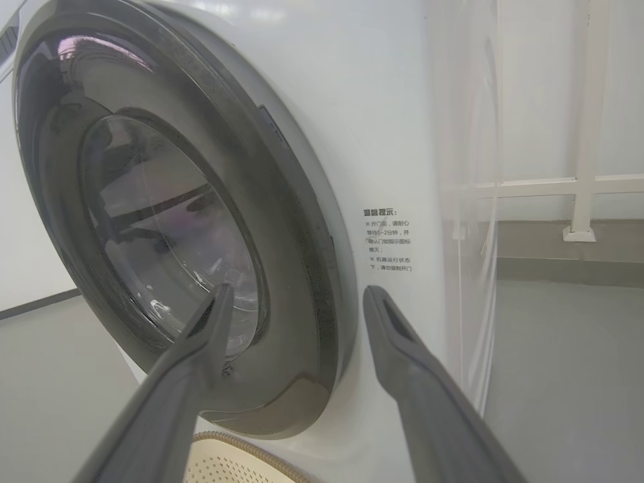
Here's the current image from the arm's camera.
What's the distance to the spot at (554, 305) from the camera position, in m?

roughly 0.913 m

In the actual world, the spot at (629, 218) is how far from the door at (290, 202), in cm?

roughly 133.4 cm

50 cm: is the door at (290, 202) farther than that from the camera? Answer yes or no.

no

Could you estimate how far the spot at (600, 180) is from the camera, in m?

roughly 1.020 m

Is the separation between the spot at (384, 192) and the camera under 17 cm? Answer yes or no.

no

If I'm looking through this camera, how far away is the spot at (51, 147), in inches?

roughly 13.8 in

